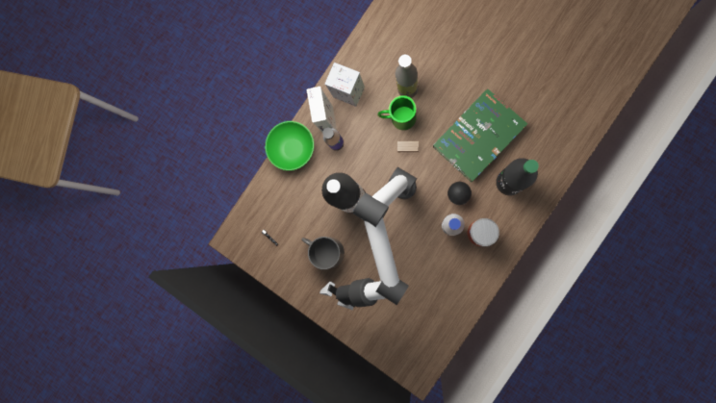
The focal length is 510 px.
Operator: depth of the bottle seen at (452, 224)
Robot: 4 feet
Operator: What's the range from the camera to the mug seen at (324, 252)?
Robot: 5 feet
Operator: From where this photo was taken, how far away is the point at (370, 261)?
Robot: 5 feet
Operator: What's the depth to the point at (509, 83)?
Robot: 5 feet
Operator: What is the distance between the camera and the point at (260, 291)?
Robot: 6 feet
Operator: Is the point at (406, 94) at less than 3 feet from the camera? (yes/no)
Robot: no
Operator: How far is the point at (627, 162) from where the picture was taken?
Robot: 4 feet
